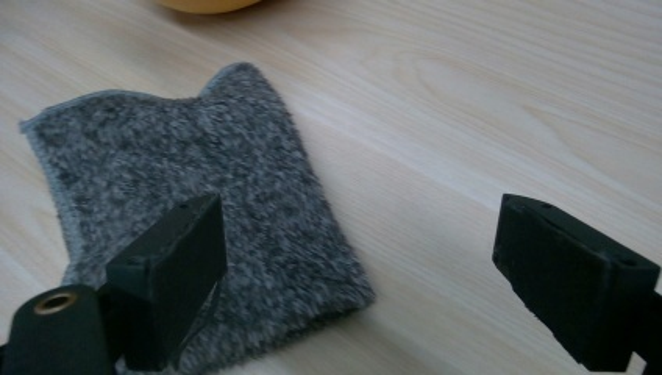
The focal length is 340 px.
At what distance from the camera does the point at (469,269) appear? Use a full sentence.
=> Along the camera's viewing axis, the point at (469,269) is 16.0 cm out.
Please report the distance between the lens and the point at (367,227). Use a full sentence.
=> The z-distance from the camera to the point at (367,227) is 17.1 cm.
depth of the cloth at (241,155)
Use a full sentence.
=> The cloth at (241,155) has a depth from the camera of 16.7 cm.
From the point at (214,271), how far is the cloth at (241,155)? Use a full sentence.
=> distance from the point at (214,271) to the cloth at (241,155) is roughly 8.7 cm
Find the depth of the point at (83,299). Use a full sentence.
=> The range from the camera to the point at (83,299) is 6.0 cm.
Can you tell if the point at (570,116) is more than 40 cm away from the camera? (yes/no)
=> No.
